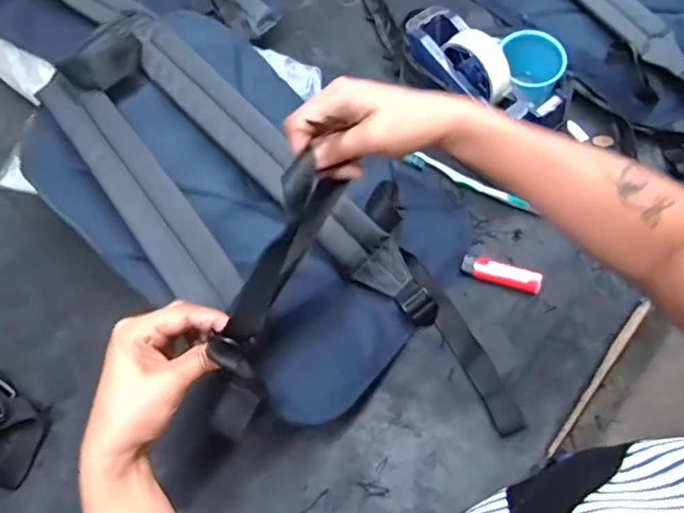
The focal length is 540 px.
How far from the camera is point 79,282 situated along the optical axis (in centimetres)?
59.1

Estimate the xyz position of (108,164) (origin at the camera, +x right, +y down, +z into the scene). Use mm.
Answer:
(-214, -85, 500)

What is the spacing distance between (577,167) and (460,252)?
0.22 meters

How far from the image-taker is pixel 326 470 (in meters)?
0.49

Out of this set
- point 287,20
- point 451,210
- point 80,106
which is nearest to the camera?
point 80,106

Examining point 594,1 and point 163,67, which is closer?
point 163,67

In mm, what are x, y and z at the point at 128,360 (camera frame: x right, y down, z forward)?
(-138, 67, 352)

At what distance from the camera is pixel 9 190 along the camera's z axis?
0.65m

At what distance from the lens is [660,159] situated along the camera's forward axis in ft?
2.01

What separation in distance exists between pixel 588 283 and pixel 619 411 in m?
0.92

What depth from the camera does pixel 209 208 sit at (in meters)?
0.56

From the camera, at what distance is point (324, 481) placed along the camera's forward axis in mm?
486

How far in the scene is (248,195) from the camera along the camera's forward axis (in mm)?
564

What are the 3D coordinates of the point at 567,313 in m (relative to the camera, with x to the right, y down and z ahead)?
(0.229, 0.058, 0.541)

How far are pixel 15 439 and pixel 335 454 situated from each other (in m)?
0.30

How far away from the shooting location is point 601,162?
1.223 ft

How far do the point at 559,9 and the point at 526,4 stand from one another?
0.132 feet

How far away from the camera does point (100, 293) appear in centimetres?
58.5

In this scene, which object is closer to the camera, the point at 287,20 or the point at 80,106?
the point at 80,106

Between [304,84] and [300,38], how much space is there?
0.391 ft

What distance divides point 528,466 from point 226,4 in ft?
1.98

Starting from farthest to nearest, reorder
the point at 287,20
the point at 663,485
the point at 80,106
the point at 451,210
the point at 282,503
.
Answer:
the point at 287,20 > the point at 451,210 > the point at 80,106 > the point at 282,503 > the point at 663,485

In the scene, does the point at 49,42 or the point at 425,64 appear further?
the point at 49,42
